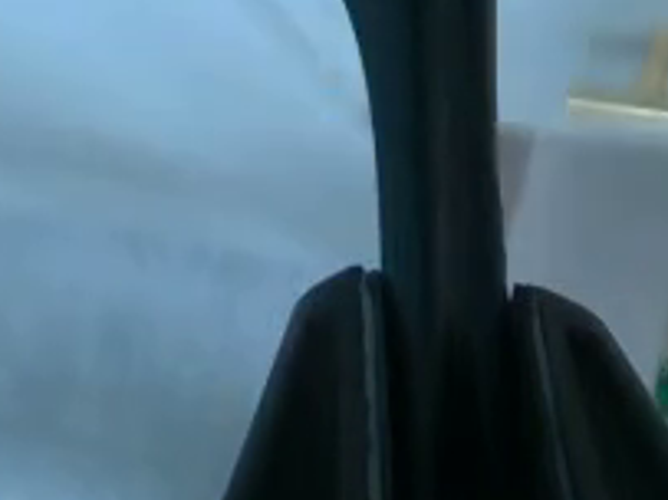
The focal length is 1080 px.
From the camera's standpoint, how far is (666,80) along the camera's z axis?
388 millimetres

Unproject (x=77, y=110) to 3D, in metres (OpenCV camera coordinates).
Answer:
(-0.152, -0.082, 0.655)

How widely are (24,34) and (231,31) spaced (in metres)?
0.13

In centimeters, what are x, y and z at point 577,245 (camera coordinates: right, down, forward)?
(14.6, -0.2, 64.5)

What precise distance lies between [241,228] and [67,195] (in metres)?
0.17

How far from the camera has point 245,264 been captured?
1.15 meters

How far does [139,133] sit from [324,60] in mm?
235

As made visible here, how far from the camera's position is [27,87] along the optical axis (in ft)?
2.08

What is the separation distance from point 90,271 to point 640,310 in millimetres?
747

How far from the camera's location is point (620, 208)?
0.64 m

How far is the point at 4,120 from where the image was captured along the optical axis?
734 millimetres

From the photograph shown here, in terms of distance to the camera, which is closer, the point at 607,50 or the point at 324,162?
the point at 607,50

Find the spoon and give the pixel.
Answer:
(432, 146)

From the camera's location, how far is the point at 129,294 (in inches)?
46.98

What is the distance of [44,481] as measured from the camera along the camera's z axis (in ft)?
3.89

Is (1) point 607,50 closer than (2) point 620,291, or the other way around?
(1) point 607,50

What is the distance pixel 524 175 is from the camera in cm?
65.6
